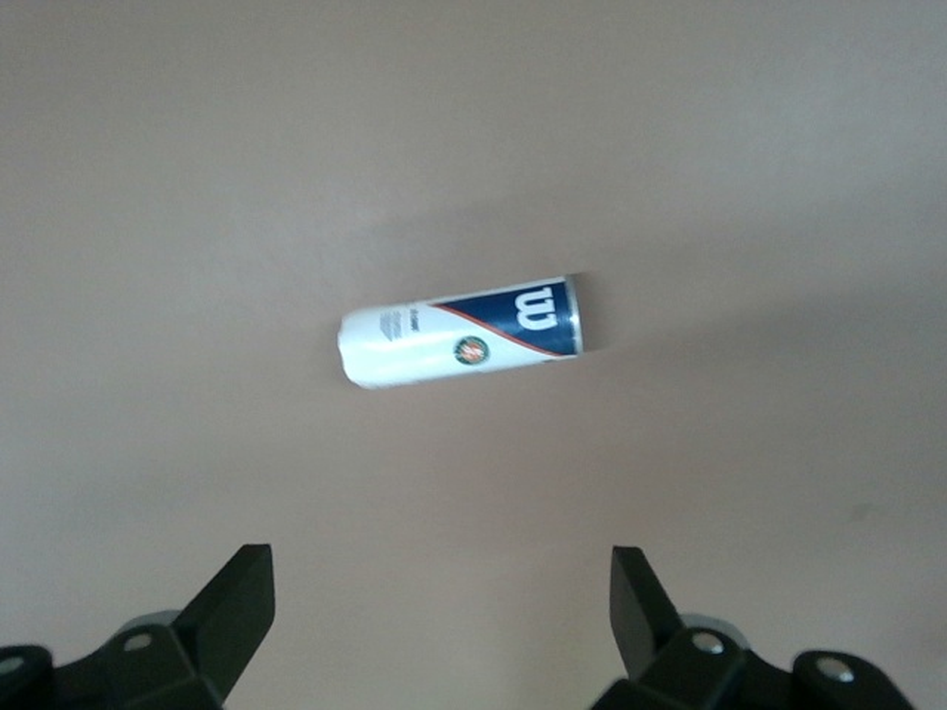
Relative to the jaws, the side-to-side position of the can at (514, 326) is 40 millimetres right.
The vertical component of the can's offset from the gripper axis, in the wrist image, is 64 millimetres up.
To be level with the can, the gripper must still advance 325 millimetres.
